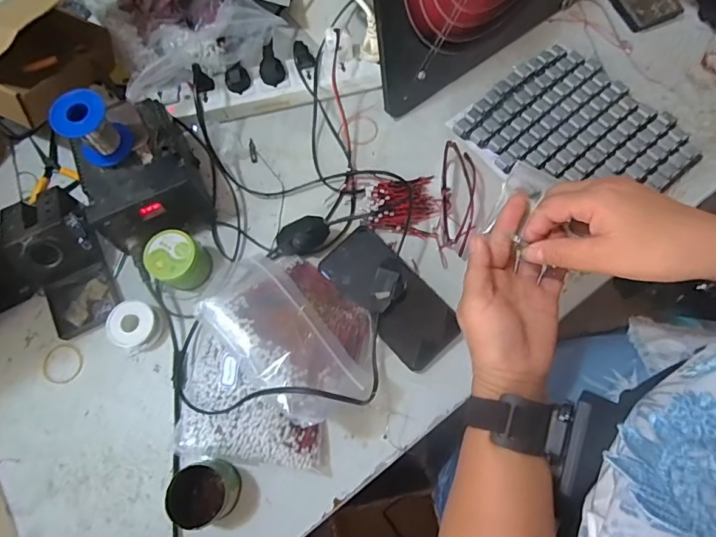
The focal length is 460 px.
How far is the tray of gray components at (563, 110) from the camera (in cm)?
57.8
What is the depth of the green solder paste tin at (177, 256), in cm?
52.7
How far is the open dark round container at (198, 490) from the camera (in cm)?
44.4
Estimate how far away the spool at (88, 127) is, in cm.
47.7
